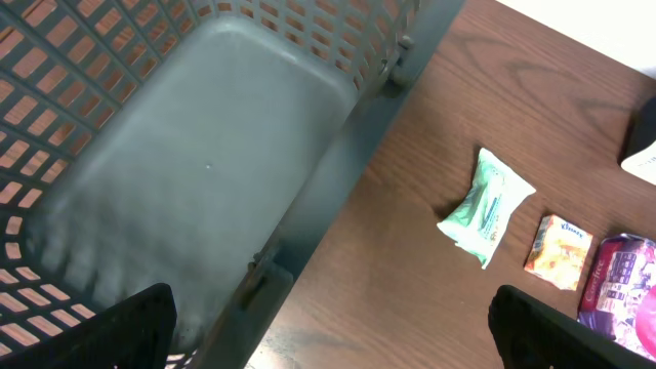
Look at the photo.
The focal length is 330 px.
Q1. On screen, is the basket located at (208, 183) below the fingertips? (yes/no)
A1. No

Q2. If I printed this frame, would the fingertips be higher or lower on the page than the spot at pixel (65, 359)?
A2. Higher

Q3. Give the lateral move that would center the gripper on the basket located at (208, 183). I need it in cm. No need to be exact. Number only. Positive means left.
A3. 14

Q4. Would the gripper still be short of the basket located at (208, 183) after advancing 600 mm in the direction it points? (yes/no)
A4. No

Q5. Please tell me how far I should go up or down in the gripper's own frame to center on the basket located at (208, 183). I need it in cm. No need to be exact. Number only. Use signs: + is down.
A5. 9

